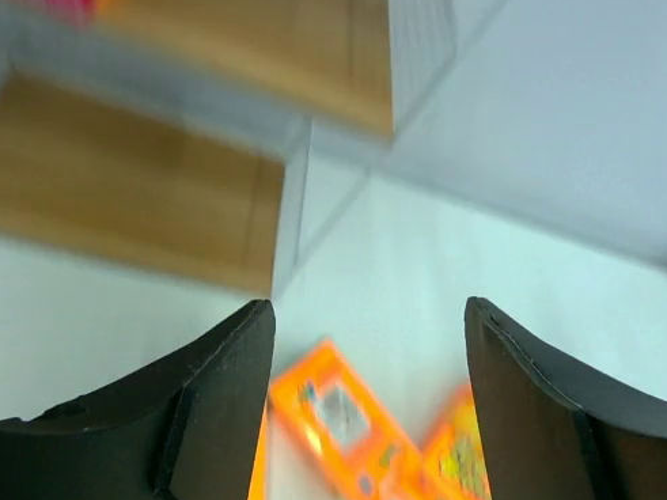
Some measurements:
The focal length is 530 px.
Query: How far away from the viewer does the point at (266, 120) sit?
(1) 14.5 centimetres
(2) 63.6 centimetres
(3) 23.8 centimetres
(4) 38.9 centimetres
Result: (2)
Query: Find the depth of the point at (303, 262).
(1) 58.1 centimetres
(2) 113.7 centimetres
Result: (1)
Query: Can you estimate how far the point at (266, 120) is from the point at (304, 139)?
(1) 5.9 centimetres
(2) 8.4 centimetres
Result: (1)
